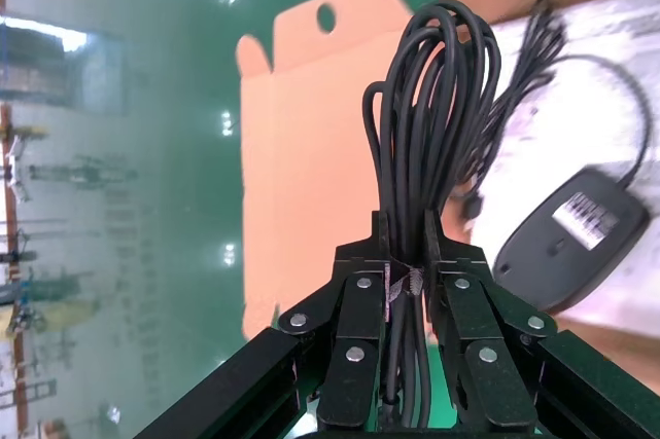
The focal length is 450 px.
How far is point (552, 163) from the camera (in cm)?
28.9
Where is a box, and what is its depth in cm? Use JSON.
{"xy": [306, 158], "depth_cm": 39.6}
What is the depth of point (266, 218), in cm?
44.1
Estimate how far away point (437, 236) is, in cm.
14.9
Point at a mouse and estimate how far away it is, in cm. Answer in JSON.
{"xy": [579, 232], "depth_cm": 27.2}
